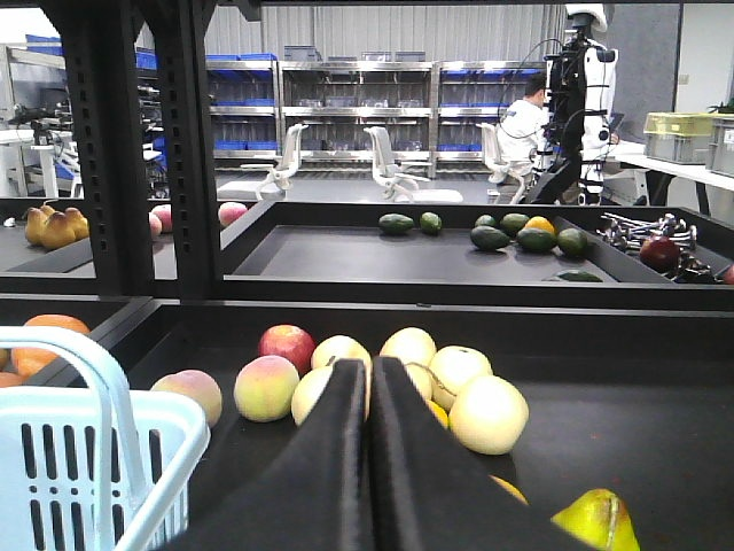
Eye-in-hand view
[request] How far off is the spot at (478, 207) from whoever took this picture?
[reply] 63.0 in
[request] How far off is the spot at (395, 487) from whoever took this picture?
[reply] 2.9 in
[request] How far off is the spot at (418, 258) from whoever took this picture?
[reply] 51.7 in
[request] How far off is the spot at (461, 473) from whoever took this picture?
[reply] 3.0 in
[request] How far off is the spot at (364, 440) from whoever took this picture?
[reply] 3.8 in
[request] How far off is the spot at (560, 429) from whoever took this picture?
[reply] 26.0 in
